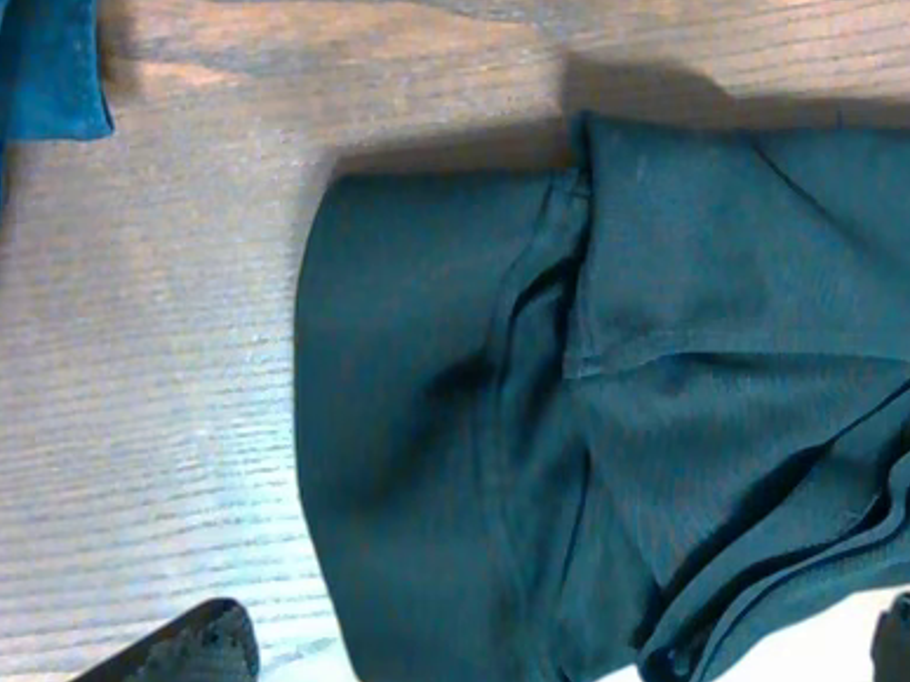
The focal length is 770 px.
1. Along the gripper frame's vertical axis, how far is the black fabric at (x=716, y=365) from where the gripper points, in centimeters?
Down 3.7cm
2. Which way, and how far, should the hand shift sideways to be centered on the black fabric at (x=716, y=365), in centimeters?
Right 4.9cm
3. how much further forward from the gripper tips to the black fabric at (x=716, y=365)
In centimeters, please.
15.3cm
